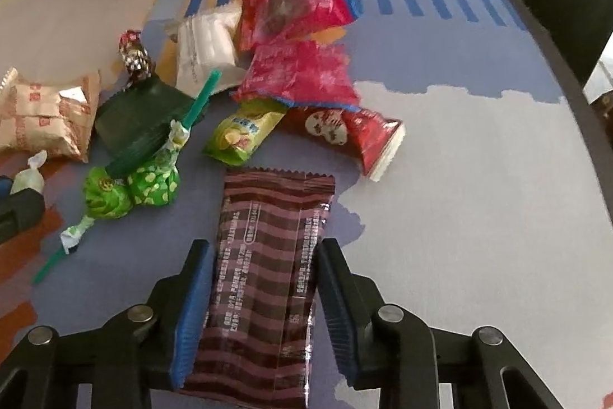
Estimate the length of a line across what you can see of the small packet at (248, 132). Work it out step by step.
Physical span ≈ 1.9 cm
Edge pixels: (229, 116), (260, 142)
Span in pixels = √((260 − 229)² + (142 − 116)²) = 40 px
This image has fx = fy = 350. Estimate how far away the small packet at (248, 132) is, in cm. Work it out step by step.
Distance from the camera = focal length × physical span ÷ span in pixels = 350 × 1.9 ÷ 40 = 16.6 cm
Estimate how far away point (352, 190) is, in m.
0.153
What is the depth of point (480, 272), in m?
0.123
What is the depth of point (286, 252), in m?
0.118
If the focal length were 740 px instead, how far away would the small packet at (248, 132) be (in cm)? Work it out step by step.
Distance from the camera = focal length × physical span ÷ span in pixels = 740 × 1.9 ÷ 40 = 35.1 cm
